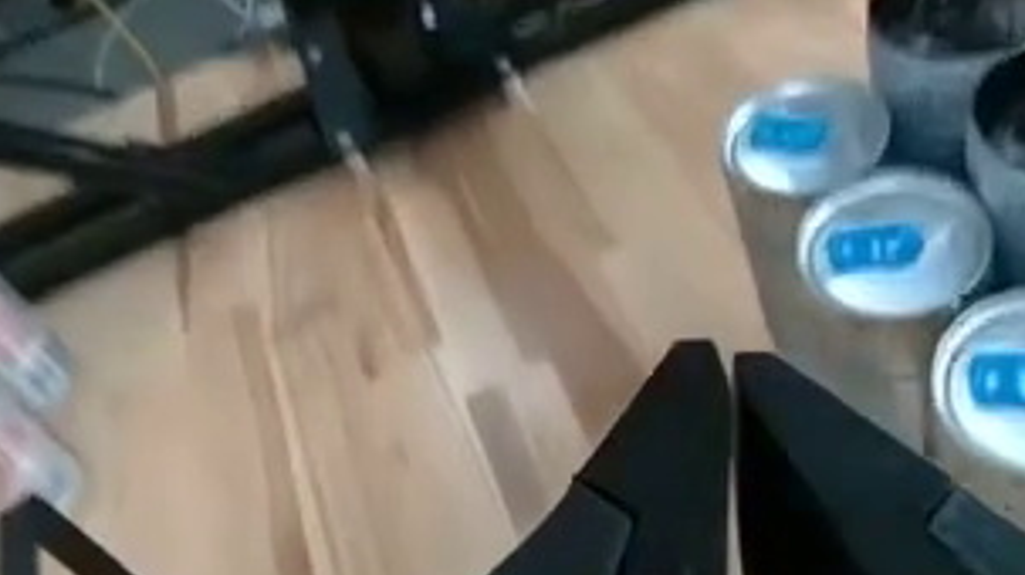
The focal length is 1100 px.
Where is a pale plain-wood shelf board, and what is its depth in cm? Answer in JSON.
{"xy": [336, 417], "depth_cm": 53.8}
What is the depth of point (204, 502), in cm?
51.9
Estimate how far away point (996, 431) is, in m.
0.248
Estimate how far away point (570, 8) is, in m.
0.718
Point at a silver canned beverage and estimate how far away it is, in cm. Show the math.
Pixel: (891, 235)
Edge pixels: (795, 261), (946, 320)
Size in pixels = √((946 − 795)² + (320 − 261)²) = 162 px
Real size ≈ 4.3 cm
Distance from the camera = focal length × real size / size in pixels = 1100 × 4.3 / 162 = 29.2 cm
